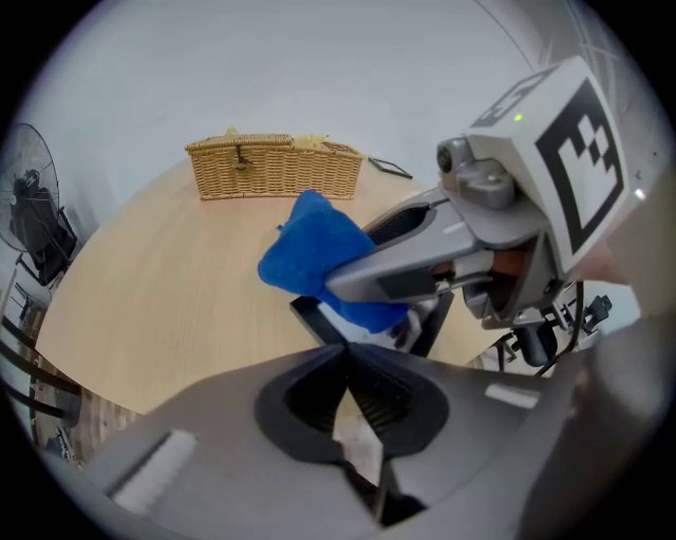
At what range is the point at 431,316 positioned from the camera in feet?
0.491

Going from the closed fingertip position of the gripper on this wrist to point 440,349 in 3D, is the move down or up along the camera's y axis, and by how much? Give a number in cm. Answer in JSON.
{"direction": "down", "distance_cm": 2.9}

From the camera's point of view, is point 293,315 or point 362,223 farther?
point 362,223

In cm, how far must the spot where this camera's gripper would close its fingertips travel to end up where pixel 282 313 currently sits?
6.5

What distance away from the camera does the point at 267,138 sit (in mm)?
188

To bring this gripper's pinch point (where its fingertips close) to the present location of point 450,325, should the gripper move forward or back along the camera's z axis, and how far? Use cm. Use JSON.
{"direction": "forward", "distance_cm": 4.8}

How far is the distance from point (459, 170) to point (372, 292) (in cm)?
10.9

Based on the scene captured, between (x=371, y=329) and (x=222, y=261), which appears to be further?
(x=222, y=261)

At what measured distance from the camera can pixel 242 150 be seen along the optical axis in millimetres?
186

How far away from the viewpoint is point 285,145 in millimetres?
203

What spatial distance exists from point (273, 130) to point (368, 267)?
956mm

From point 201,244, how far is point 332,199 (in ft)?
0.762

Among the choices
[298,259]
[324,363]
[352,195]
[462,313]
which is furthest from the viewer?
[352,195]

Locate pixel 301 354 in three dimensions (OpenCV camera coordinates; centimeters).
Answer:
(-1.9, 4.2, 7.0)

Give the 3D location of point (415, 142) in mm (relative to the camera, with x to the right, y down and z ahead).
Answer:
(464, -789, 784)

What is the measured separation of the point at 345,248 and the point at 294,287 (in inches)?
2.05

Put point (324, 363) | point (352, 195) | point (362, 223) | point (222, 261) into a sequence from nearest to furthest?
point (324, 363) → point (222, 261) → point (362, 223) → point (352, 195)

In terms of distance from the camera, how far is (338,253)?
121 millimetres

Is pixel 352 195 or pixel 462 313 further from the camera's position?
pixel 352 195

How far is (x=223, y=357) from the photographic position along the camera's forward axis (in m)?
0.096

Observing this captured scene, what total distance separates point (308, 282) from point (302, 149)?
222mm

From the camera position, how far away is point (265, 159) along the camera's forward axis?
210mm

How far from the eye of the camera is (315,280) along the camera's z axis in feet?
0.412

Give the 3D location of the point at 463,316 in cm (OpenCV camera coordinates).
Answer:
(15.6, 6.1, 17.0)

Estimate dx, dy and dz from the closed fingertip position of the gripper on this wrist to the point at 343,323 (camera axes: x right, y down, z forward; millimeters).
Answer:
(-6, -8, 18)

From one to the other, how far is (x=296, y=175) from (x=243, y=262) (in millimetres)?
179

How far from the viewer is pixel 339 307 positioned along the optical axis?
12.6 cm
